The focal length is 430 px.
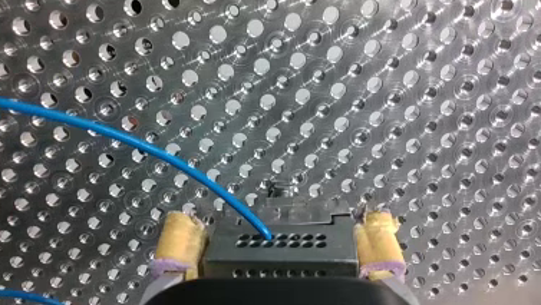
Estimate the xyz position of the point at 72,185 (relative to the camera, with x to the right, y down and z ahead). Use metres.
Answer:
(-0.117, 0.020, 0.256)

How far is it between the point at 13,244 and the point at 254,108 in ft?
0.580

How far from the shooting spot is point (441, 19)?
0.225 meters

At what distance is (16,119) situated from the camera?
0.793 feet

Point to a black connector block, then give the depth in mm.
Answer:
(283, 241), 102 mm

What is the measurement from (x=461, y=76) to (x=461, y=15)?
32 millimetres

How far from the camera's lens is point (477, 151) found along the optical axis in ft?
0.823

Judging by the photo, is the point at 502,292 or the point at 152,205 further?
the point at 502,292

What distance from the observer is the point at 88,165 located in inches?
9.91

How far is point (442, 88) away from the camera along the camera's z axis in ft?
0.777

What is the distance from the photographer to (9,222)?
0.267 m

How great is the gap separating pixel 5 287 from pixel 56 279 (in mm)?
37

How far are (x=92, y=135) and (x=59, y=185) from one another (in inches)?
1.55

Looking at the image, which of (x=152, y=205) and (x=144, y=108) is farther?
(x=152, y=205)

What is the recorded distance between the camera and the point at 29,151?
0.249 meters

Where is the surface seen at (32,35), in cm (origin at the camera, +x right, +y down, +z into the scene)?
(-12.2, -6.0, 22.6)

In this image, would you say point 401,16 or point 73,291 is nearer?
point 401,16

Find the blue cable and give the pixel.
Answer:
(147,149)

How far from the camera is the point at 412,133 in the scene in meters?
0.245
